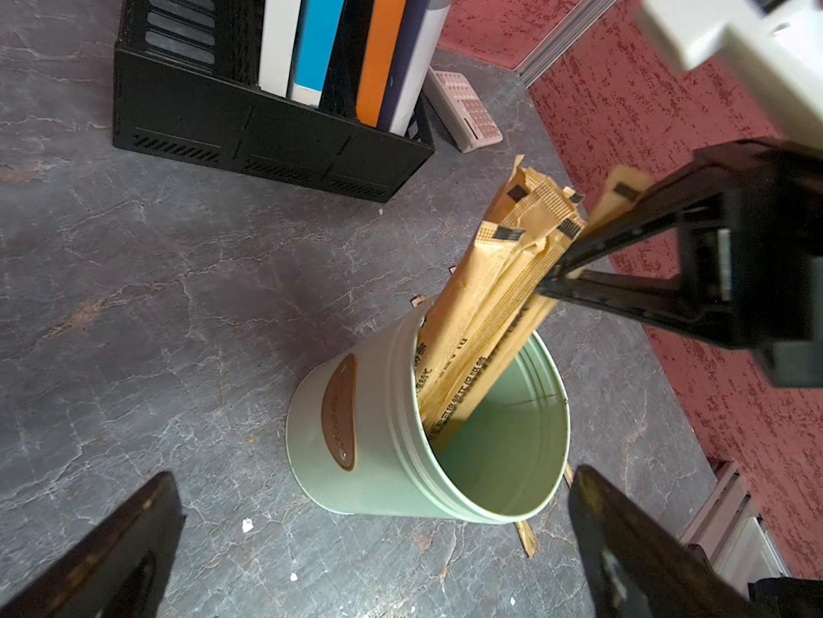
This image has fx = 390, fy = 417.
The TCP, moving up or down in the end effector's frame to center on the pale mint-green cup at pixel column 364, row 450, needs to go 0.080 metres down.
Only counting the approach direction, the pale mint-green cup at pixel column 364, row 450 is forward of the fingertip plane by 0.075 metres.
